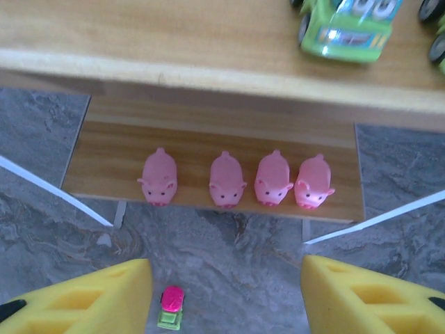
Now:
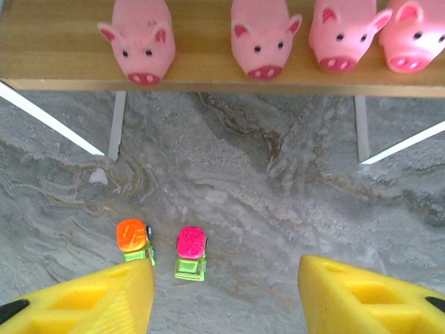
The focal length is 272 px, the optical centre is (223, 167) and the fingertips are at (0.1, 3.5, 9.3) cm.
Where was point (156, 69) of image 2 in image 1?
[165, 200]
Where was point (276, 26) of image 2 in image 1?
[233, 186]
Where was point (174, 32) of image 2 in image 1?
[177, 179]
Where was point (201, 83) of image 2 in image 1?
[190, 205]
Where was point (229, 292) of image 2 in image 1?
out of view
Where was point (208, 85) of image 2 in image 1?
[194, 207]
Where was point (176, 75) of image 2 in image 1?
[175, 199]
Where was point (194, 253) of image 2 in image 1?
[174, 307]
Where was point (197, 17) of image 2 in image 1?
[191, 163]
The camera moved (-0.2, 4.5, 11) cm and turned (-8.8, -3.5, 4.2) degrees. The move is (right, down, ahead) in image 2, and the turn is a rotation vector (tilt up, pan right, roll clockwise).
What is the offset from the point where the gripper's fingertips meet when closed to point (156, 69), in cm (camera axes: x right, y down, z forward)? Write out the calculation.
Same point in image 1: (165, 200)
Lens distortion: small
Without the rotation = (165, 200) rotated by (8.8, 3.5, -4.2) degrees = (184, 161)
Parallax in y = 161 - 69 = 92 px
Pixels from centre = 161 - 167 = -6 px
Depth = (focal length * move down - pixels from centre * move ahead) / parallax = (272 * 4.5 - (-6) * 11) / 92 = (1224 - (-66)) / 92 = 1290 / 92 = 14.0 cm
Right of the camera = (x - centre x) * depth / focal length = (156 - 223) * 14.0 / 272 = -3.4 cm
Down from the camera = (y - centre y) * depth / focal length = (69 - 167) * 14.0 / 272 = -5.0 cm
From the fingertips = (right, down, depth) - fingertips = (-3.4, -5.0, 14.0) - (0.1, 3.5, 9.3) = (-3.5, -8.5, 4.7) cm
Between the fingers? no
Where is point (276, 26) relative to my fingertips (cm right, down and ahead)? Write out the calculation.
Same point in image 1: (233, 186)
Lens distortion: small
Without the rotation = (233, 186) rotated by (8.8, 3.5, -4.2) degrees = (250, 143)
Parallax in y = 143 - 26 = 117 px
Pixels from centre = 143 - 167 = -24 px
Depth = (focal length * move down - pixels from centre * move ahead) / parallax = (272 * 4.5 - (-24) * 11) / 117 = (1224 - (-264)) / 117 = 1488 / 117 = 12.7 cm
Right of the camera = (x - centre x) * depth / focal length = (276 - 223) * 12.7 / 272 = 2.5 cm
Down from the camera = (y - centre y) * depth / focal length = (26 - 167) * 12.7 / 272 = -6.6 cm
From the fingertips = (right, down, depth) - fingertips = (2.5, -6.6, 12.7) - (0.1, 3.5, 9.3) = (2.4, -10.1, 3.4) cm
Between the fingers? no
